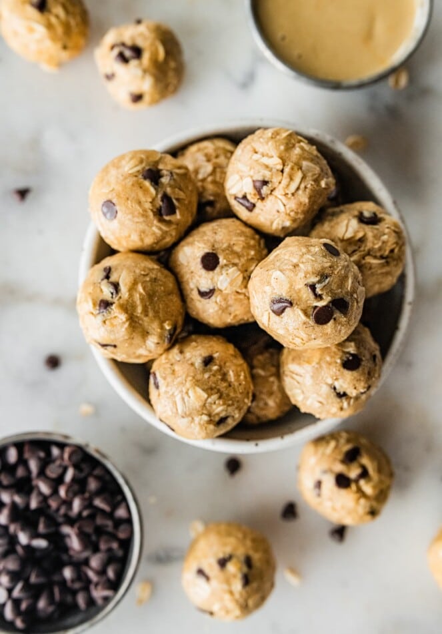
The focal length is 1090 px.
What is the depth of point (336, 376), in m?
0.390
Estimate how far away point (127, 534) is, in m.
0.468
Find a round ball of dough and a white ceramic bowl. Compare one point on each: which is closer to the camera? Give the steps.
Round ball of dough: at (306, 293), depth ≈ 36.0 cm
White ceramic bowl: at (381, 306), depth ≈ 43.1 cm
Compare the depths: 36.0 < 43.1
Answer: round ball of dough
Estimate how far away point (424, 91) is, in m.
0.485
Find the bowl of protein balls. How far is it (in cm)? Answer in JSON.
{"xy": [245, 283], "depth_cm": 38.7}
